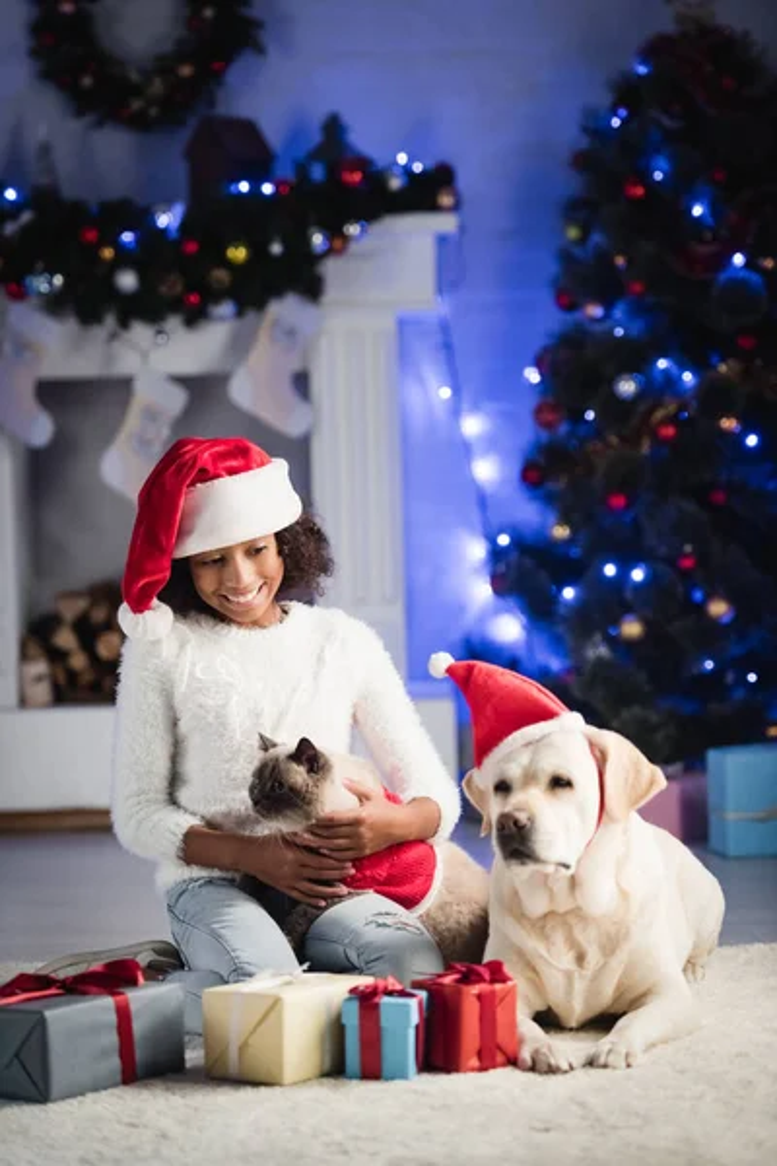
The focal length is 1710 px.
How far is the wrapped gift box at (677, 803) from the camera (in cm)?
481.6
